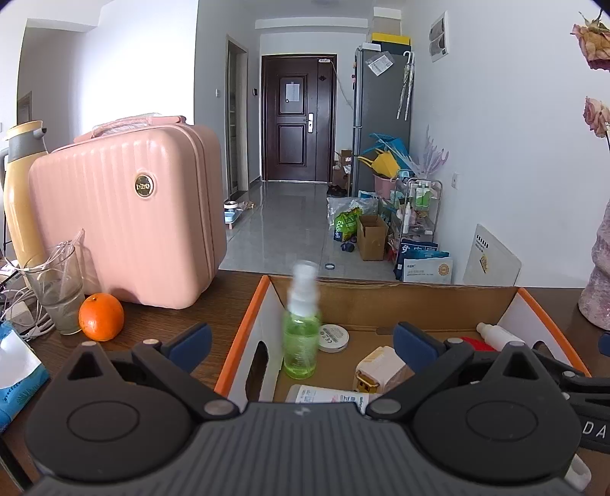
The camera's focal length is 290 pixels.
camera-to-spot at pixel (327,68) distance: 374 cm
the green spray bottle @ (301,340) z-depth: 24 cm
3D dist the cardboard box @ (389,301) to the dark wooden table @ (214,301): 24 cm
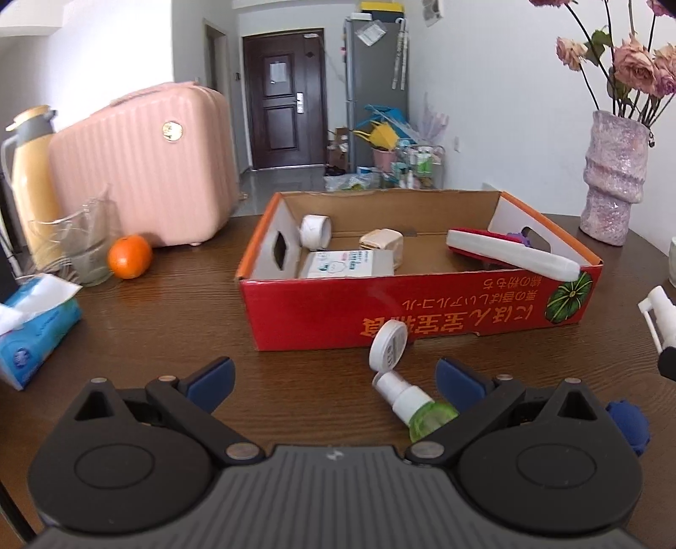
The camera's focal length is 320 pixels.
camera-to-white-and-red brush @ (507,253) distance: 24 cm
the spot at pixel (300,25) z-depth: 333 cm
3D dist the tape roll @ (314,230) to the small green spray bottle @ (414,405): 26 cm
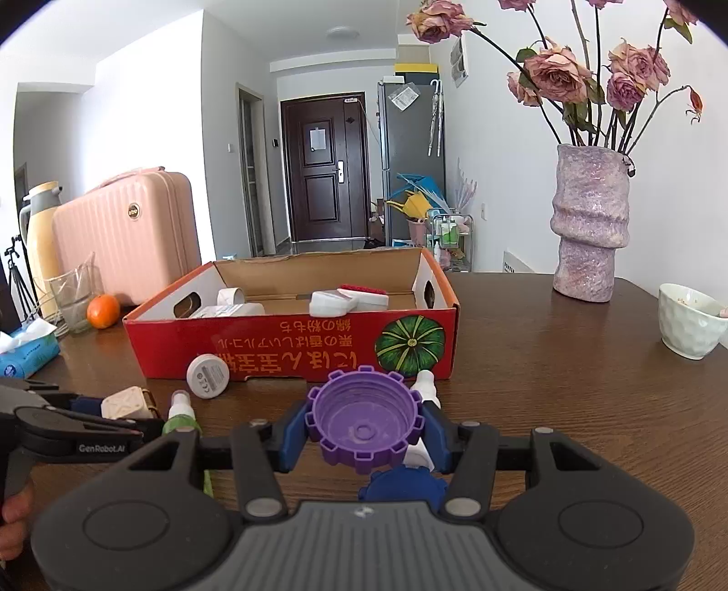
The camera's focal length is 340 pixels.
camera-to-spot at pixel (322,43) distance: 299 cm
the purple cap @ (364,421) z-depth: 14 cm
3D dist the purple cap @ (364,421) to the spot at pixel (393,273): 37 cm
